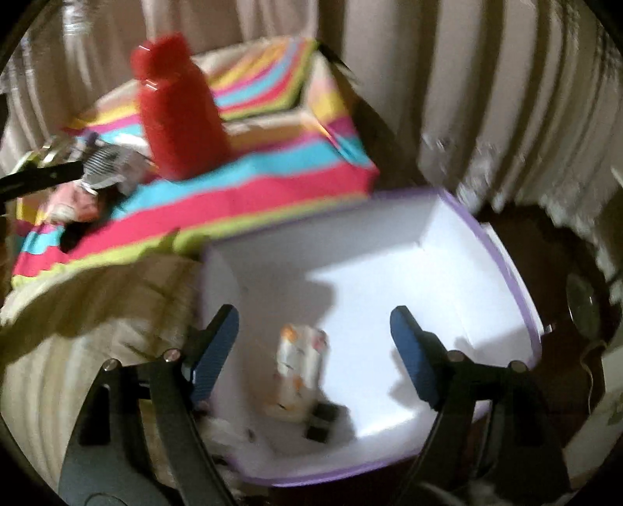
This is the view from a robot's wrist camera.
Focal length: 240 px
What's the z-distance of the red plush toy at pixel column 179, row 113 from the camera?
25.9 centimetres
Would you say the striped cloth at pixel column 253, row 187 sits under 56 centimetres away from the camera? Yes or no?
yes
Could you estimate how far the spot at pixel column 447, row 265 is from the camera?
30.1 centimetres
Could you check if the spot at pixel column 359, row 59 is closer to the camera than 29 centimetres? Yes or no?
no
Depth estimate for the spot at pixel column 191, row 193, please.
31.9 centimetres
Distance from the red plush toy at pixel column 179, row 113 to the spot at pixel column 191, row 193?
12.2 centimetres
